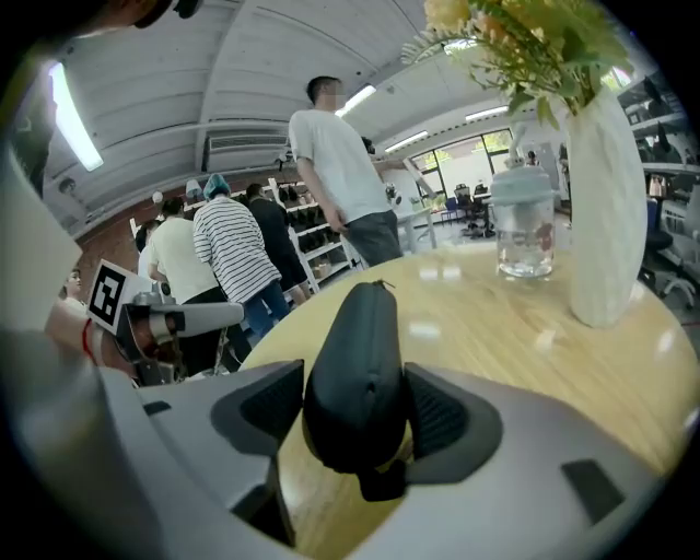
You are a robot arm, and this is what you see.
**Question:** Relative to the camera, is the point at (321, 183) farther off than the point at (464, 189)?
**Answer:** no

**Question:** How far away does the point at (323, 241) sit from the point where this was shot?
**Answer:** 3.13 m

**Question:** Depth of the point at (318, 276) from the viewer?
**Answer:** 3.03 m

